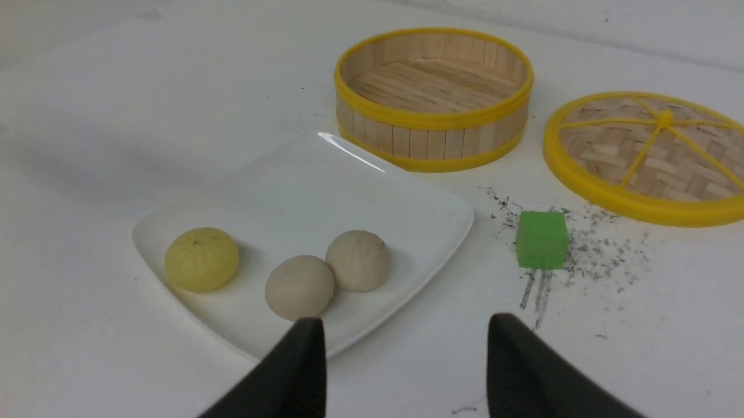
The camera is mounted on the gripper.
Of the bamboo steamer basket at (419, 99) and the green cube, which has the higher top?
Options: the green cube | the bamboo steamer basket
the bamboo steamer basket

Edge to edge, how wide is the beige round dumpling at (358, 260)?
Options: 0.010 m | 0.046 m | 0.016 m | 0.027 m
0.046 m

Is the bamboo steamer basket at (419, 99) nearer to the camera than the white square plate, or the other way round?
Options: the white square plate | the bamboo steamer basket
the white square plate

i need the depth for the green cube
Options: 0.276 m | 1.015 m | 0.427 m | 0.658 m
0.427 m

